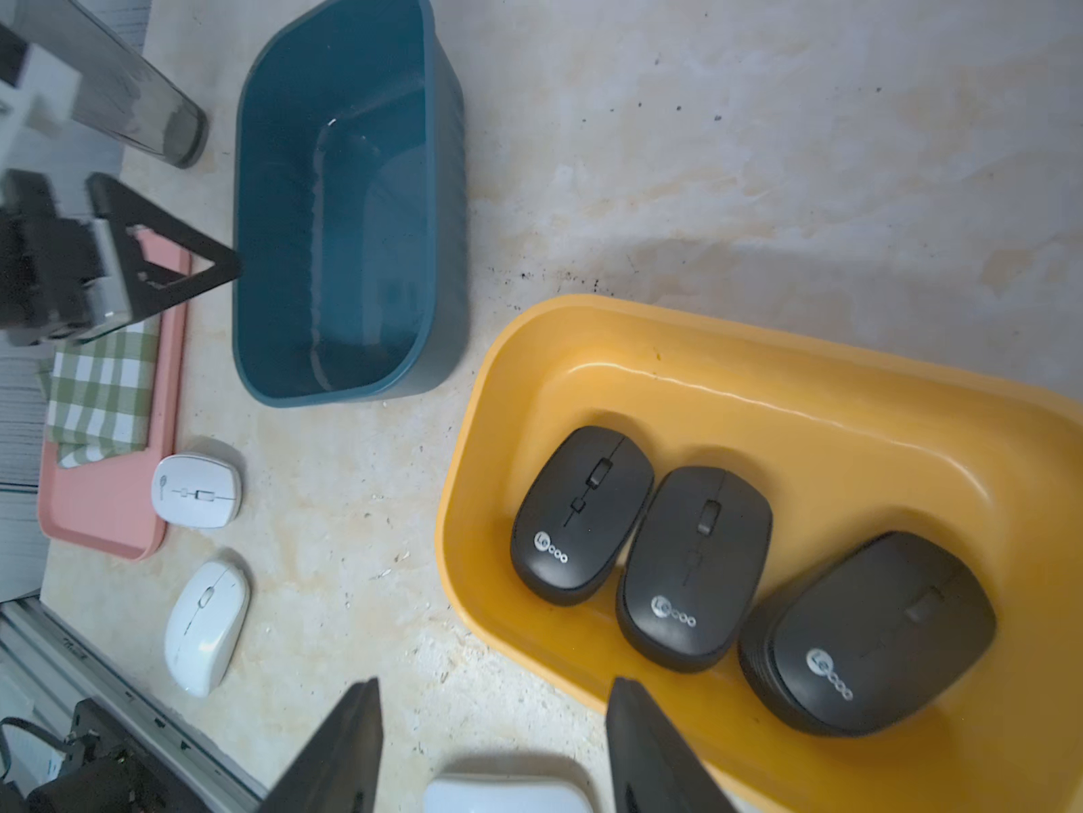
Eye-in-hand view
- Can u tell how long the matte black mouse near (585, 498) is
[cm] A rough figure will do.
= 9
- Can the hand, opened 3 cm, get around the matte black mouse near (585, 498)? (Y/N)
= N.
